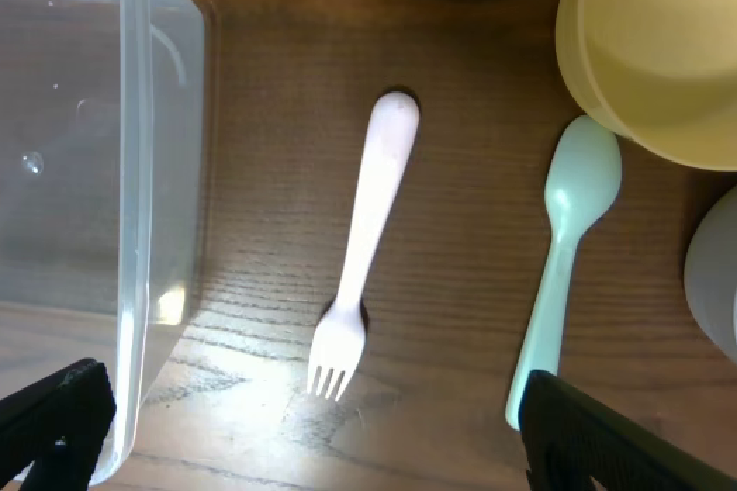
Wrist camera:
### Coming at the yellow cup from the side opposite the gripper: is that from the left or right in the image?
right

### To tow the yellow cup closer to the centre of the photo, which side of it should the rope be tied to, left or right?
left

